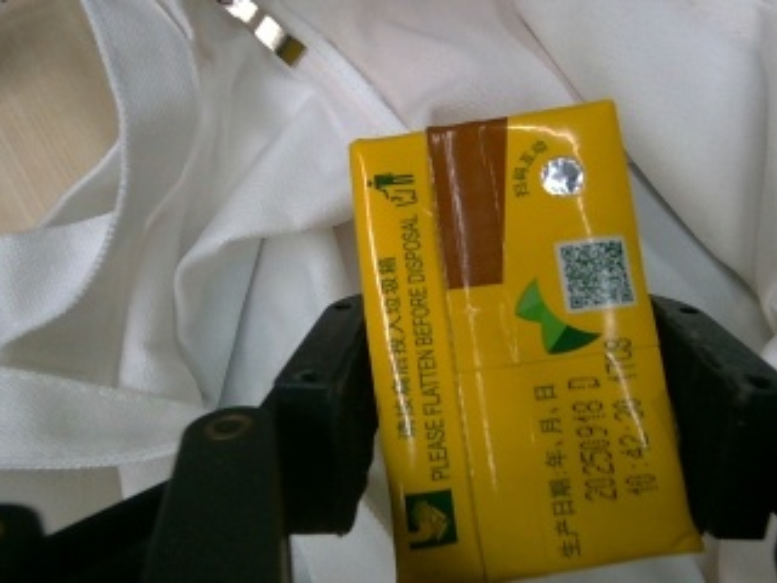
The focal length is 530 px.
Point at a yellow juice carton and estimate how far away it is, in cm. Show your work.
Position in the image: (530, 314)
Edge pixels: (374, 368), (653, 325)
Span in pixels = sqrt((653 - 374)**2 + (368 - 325)**2) = 282 px
Physical span ~ 3.8 cm
Depth = focal length * physical span / span in pixels = 530 * 3.8 / 282 = 7.1 cm
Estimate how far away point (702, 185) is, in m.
0.168
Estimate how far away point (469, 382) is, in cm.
7.2
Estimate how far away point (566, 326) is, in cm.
7.1
